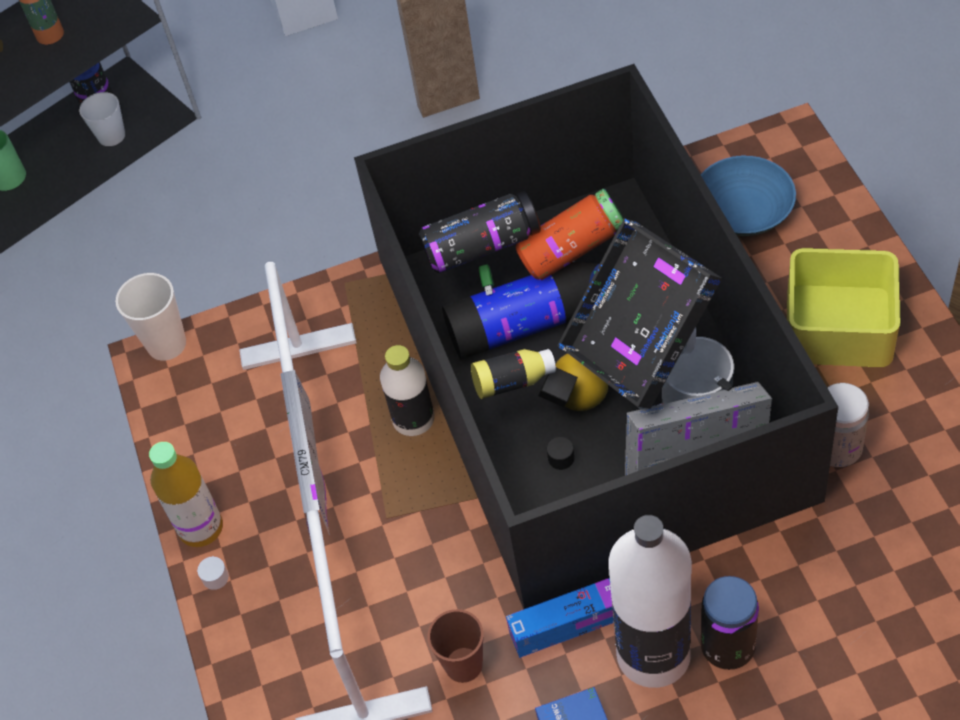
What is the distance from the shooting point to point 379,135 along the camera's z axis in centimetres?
352.9

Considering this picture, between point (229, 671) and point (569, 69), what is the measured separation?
2.016 meters

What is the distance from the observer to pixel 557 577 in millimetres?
1886

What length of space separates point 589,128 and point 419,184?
249 mm

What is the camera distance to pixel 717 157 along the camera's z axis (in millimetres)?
2313

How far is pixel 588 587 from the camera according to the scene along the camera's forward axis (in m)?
1.890

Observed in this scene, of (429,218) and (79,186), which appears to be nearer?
(429,218)

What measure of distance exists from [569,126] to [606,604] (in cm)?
67.9

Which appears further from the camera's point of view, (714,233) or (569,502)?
(714,233)

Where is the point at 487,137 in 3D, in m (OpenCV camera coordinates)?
(0.010, -0.300, 2.133)

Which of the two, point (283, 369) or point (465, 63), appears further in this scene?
point (465, 63)

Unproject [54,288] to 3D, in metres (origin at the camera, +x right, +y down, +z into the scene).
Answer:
(-0.908, -0.153, 3.377)

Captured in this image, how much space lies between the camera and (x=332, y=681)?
1.908 m

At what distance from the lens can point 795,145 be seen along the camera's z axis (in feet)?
7.580

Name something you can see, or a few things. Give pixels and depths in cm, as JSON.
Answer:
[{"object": "bottle", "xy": [516, 309], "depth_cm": 210.5}, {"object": "bin", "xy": [845, 305], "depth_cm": 213.7}]

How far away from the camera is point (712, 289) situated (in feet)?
6.003

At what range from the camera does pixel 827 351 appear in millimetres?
2064

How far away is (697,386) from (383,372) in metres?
0.415
